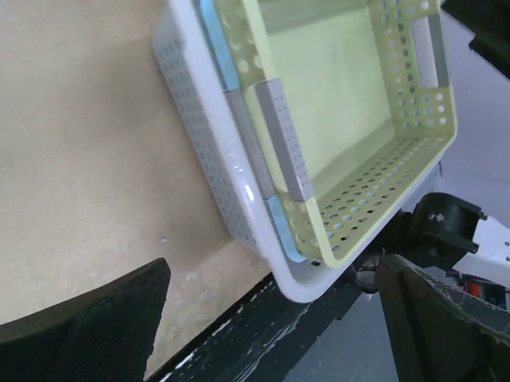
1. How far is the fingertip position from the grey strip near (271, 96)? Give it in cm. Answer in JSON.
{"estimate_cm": 11.5}
